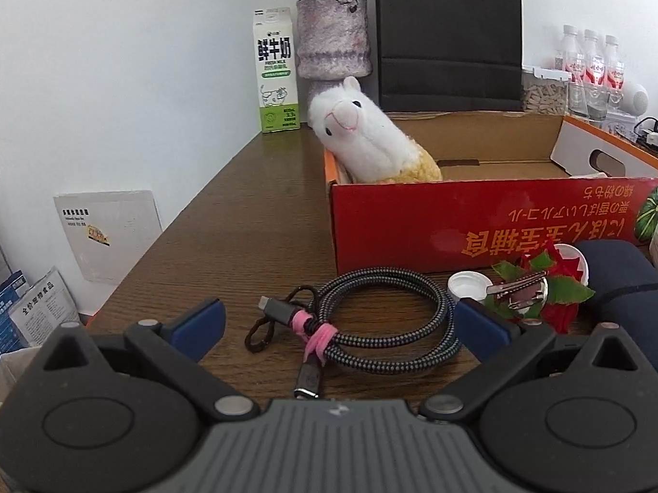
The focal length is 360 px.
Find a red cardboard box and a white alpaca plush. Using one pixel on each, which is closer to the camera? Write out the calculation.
Red cardboard box: at (512, 191), depth ≈ 21.4 cm
White alpaca plush: at (373, 150), depth ≈ 24.7 cm
Depths: 21.4 < 24.7
Closer: red cardboard box
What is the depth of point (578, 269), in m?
0.184
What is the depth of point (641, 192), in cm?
21.8
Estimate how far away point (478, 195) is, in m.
0.215
